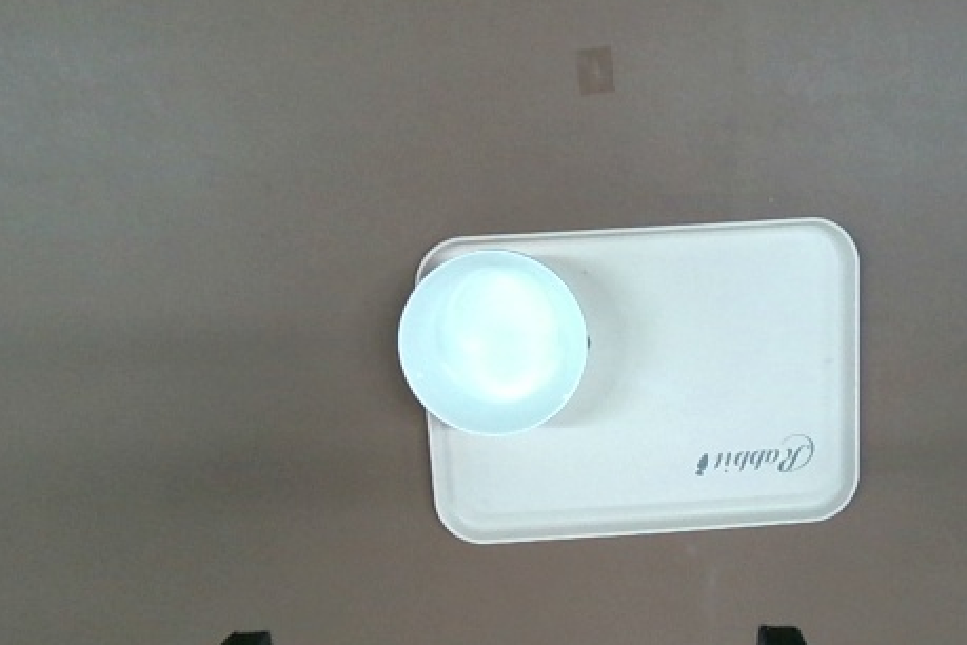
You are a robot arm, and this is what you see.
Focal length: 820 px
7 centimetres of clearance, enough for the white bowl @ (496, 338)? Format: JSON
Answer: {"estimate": false}
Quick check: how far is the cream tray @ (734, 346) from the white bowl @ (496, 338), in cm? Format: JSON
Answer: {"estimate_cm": 16.7}
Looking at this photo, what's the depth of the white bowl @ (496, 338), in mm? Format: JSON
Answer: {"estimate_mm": 551}
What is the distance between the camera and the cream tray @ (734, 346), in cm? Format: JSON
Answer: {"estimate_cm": 57.7}
